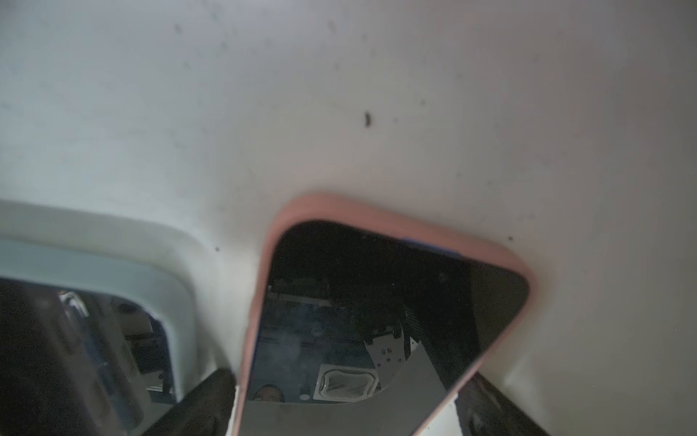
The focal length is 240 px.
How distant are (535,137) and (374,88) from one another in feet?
0.129

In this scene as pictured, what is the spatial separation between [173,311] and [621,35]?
0.402 feet

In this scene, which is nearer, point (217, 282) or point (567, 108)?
point (567, 108)

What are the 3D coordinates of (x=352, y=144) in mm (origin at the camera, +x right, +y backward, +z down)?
(2, -56, -18)

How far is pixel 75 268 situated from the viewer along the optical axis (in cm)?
6.3

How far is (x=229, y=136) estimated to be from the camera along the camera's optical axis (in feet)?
0.176

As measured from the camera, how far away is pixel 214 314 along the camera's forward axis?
0.267 feet

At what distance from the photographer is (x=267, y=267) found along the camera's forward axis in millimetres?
67

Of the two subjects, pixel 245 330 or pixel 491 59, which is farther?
pixel 245 330

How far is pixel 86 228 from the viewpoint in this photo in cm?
6.2

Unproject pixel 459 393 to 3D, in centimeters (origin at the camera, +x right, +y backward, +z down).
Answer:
(4.2, -8.9, 5.6)

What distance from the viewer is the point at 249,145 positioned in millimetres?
55

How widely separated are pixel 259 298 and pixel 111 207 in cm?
4.2

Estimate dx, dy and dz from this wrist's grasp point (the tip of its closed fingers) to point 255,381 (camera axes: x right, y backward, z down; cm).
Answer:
(-3.3, 0.8, 0.1)

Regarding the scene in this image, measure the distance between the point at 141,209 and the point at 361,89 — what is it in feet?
0.194

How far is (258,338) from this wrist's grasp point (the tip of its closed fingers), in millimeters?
37

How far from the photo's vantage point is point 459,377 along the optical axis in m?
0.090

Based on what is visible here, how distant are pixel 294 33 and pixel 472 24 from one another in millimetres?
34

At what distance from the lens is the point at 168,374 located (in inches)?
3.16

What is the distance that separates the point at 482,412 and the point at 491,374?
0.040 m

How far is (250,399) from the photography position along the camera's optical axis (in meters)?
0.091

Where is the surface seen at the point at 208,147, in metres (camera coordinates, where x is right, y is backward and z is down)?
(-0.030, -0.054, -0.017)

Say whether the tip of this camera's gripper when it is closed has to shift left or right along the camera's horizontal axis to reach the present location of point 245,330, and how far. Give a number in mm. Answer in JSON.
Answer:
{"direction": "left", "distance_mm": 33}
